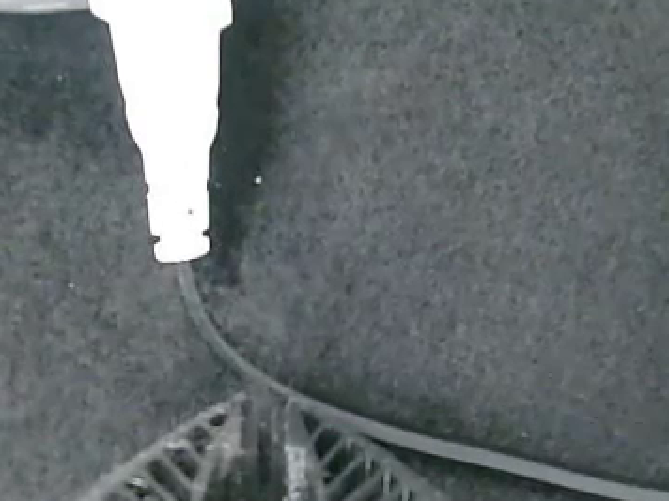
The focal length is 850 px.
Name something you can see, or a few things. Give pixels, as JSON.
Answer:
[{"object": "plug cord", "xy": [515, 466]}]

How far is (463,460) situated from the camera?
135 millimetres

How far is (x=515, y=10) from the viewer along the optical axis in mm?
147

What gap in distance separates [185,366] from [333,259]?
29mm

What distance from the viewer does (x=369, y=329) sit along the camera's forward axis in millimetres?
137

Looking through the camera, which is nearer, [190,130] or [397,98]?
[190,130]

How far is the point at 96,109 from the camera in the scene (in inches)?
5.40

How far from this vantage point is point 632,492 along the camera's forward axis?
0.136 meters

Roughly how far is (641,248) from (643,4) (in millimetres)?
42

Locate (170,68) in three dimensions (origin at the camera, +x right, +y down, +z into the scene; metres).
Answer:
(-0.022, -0.024, 0.114)

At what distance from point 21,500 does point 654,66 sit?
0.409 ft

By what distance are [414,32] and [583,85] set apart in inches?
1.17

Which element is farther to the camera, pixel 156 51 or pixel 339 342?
pixel 339 342

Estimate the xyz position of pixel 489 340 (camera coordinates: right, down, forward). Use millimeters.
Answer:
(25, 15, 139)

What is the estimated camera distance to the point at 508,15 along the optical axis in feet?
0.480

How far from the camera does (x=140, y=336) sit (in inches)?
5.23

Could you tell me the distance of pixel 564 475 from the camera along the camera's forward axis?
13.6cm
